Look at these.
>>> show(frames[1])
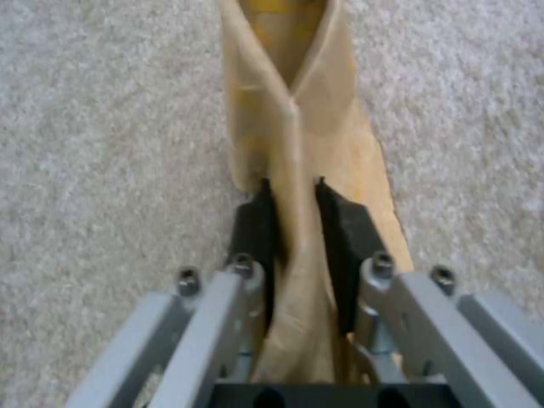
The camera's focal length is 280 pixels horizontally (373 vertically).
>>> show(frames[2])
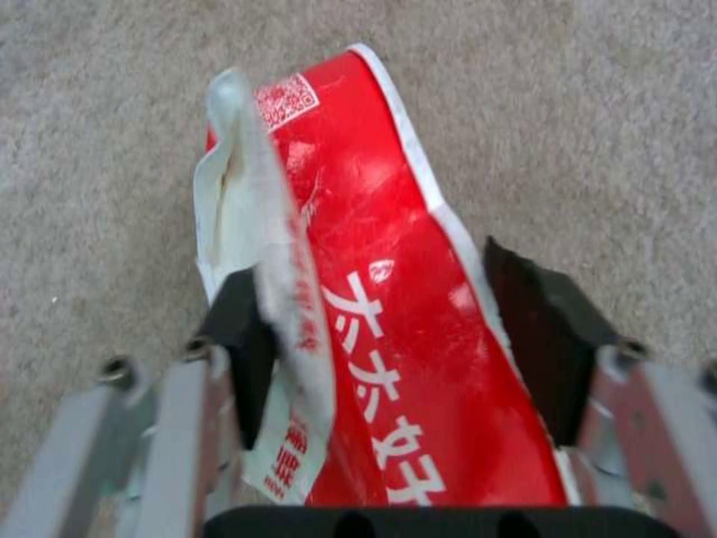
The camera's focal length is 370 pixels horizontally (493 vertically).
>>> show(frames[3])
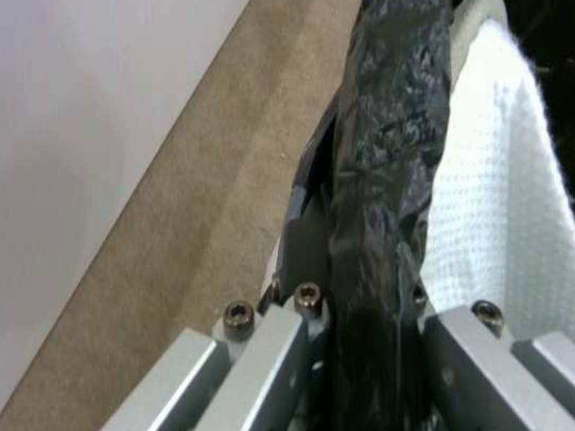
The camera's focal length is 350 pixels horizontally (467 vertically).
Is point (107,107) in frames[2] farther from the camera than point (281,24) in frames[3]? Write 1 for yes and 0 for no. 0
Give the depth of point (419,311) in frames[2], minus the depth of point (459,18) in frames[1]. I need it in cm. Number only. -5.8
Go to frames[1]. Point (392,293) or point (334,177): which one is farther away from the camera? point (334,177)
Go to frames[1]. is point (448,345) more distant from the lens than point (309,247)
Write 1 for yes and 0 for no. 0
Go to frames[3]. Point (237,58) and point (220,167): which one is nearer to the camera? point (220,167)
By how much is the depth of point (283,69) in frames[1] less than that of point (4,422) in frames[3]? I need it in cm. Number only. 31.1
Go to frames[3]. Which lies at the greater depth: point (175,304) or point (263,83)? point (263,83)
